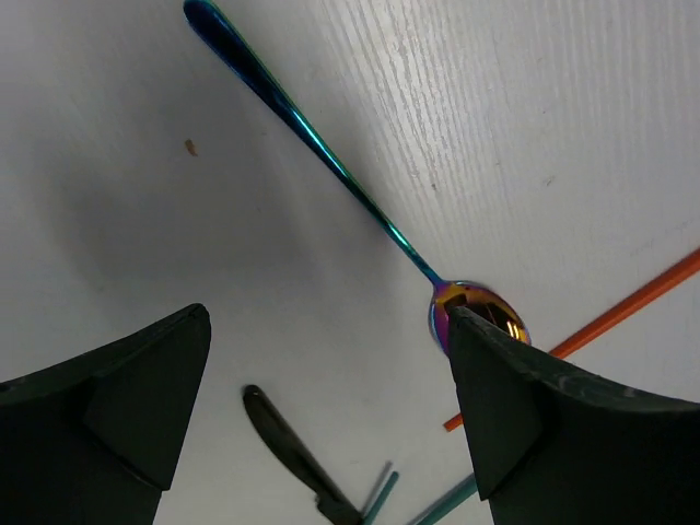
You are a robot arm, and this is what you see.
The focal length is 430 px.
depth offset the spot at (527, 278) relative to the spot at (645, 96): 35 mm.
Euclidean the spot at (476, 116)–the spot at (363, 127): 46 mm.
the spot at (322, 193) distance from viewpoint: 184 mm.
the spot at (322, 193) / the spot at (477, 290) distance: 88 mm.
greater camera distance (the spot at (477, 290), the spot at (363, 127)): The spot at (477, 290).
the spot at (476, 116) camera range: 175 mm.
camera-to-spot at (562, 261) distance: 209 mm.
